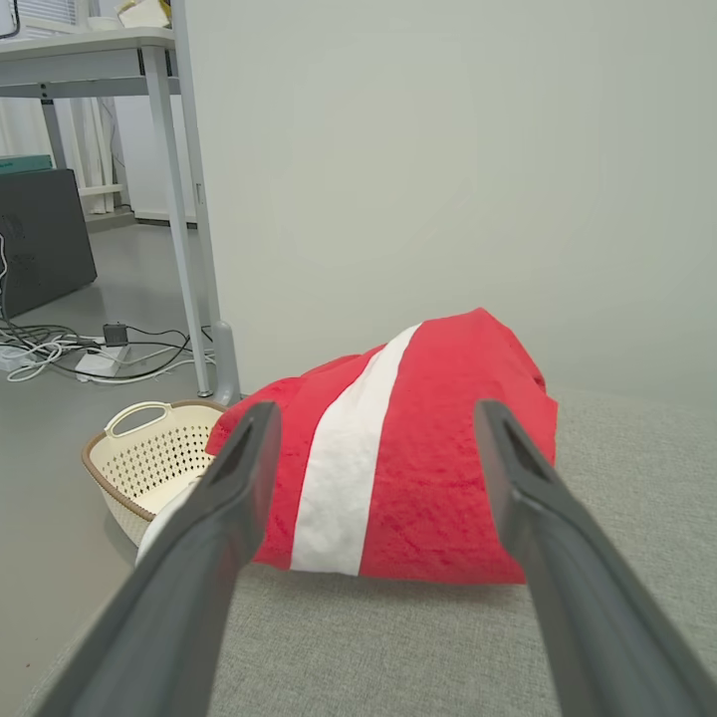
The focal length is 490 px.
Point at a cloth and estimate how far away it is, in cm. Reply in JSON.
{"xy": [381, 509], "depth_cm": 23.8}
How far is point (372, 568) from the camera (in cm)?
24.5
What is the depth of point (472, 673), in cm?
22.8
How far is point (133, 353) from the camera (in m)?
1.452
